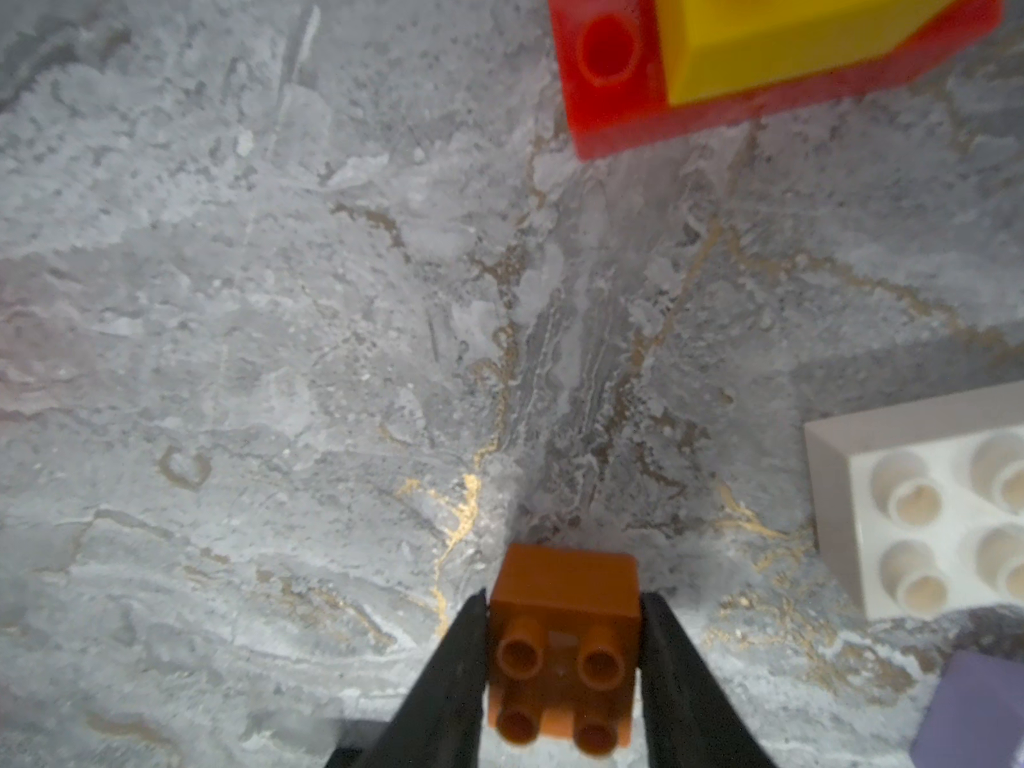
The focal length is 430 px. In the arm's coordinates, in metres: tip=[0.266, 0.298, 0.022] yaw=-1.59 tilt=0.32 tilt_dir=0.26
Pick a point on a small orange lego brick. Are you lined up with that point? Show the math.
Small orange lego brick: pixel (562, 639)
Going straight down, the gripper lands at: (572, 620)
Offset right in the picture ~ -0.001 m
Offset up in the picture ~ 0.002 m
Picture right, in the arm's axes = (cos(yaw), sin(yaw)) = (cos(-1.59), sin(-1.59)) = (-0.019, -1.000)
Picture up, in the arm's axes = (-sin(yaw), cos(yaw)) = (1.000, -0.019)
Move = offset right * picture right + offset up * picture up = -0.001 * (-0.019, -1.000) + 0.002 * (1.000, -0.019) = (0.002, 0.001) m
Target = tip + move = (0.266, 0.298) + (0.002, 0.001) = (0.268, 0.299) m
Length of the move = sqrt(0.002**2 + 0.001**2) = 0.002 m
Lined up (within 0.02 m)? 0.002 < 0.02, so yes
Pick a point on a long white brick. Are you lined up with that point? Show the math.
Long white brick: pixel (1011, 492)
Going straight down, the gripper lands at: (572, 620)
Offset right in the picture ~ 0.075 m
Offset up in the picture ~ 0.036 m
Picture right, in the arm's axes = (cos(yaw), sin(yaw)) = (cos(-1.59), sin(-1.59)) = (-0.019, -1.000)
Picture up, in the arm's axes = (-sin(yaw), cos(yaw)) = (1.000, -0.019)
Move = offset right * picture right + offset up * picture up = 0.075 * (-0.019, -1.000) + 0.036 * (1.000, -0.019) = (0.035, -0.076) m
Target = tip + move = (0.266, 0.298) + (0.035, -0.076) = (0.301, 0.222) m
Length of the move = sqrt(0.035**2 + (-0.076)**2) = 0.084 m
Lined up (within 0.02 m)? 0.084 >= 0.02, so no
